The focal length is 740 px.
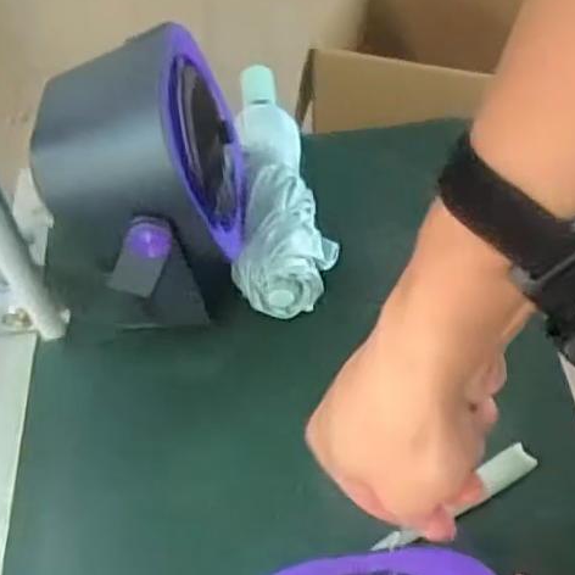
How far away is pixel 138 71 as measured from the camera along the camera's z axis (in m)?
0.491

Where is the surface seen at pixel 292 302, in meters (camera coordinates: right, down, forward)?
(0.004, 0.012, 0.562)

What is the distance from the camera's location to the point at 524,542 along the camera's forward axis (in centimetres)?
47.0

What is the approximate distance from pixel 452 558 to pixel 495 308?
0.165m

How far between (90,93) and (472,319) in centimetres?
33.9

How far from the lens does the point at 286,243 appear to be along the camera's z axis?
0.552m

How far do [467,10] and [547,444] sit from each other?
1319 millimetres

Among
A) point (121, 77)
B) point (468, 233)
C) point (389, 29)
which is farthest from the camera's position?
point (389, 29)

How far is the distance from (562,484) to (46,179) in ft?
1.301

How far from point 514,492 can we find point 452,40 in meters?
1.367

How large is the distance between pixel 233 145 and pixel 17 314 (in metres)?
0.215

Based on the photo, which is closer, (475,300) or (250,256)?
(475,300)

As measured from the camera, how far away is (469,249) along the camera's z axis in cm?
25.0

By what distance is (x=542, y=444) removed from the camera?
497mm

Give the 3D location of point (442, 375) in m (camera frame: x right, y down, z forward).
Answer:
(0.058, 0.033, 0.274)

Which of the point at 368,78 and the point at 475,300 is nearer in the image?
the point at 475,300

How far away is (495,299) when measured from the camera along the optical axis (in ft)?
0.853

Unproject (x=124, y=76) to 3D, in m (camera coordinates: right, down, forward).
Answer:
(-0.108, -0.140, 0.492)

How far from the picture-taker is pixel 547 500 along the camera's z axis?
480mm

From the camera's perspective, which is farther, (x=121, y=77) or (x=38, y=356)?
(x=38, y=356)

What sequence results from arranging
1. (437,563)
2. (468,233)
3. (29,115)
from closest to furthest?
(468,233) → (437,563) → (29,115)

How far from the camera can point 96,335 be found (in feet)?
1.872

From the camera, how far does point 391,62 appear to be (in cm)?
124.0
